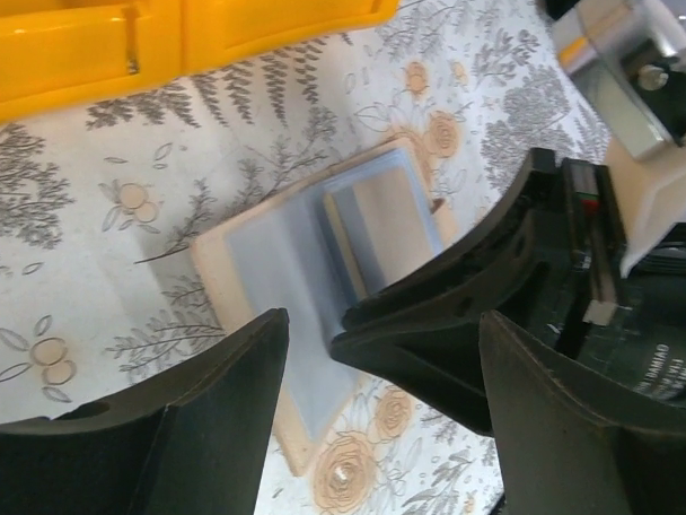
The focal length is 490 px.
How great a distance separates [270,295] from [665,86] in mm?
168

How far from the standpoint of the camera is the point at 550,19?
402mm

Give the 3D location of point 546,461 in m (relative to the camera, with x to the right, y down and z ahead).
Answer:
(0.037, 0.037, 0.085)

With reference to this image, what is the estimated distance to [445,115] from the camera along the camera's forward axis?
0.307 metres

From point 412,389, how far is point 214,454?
131 mm

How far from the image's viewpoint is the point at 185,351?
0.200 metres

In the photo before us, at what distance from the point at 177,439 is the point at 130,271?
12.8cm

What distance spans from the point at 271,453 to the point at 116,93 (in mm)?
157

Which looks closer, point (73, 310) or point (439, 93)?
point (73, 310)

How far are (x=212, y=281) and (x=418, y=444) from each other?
15.5 centimetres

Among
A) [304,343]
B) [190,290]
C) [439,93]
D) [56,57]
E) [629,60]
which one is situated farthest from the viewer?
[439,93]

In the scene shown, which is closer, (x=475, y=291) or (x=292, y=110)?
(x=475, y=291)

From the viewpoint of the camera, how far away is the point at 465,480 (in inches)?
11.86

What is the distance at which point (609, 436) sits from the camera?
2.37 inches

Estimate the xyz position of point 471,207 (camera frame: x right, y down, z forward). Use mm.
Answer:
(86, -34, 319)

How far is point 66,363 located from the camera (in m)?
0.175

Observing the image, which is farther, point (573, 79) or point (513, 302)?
point (513, 302)

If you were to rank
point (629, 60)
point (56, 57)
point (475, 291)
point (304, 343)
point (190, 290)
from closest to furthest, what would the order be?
1. point (629, 60)
2. point (56, 57)
3. point (475, 291)
4. point (190, 290)
5. point (304, 343)

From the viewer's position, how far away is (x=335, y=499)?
24.0 cm

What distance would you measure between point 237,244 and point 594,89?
0.151 meters

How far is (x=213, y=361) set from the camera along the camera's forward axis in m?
0.102

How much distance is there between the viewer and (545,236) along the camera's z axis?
0.452ft

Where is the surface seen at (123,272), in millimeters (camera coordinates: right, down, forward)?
(-80, 6, 188)
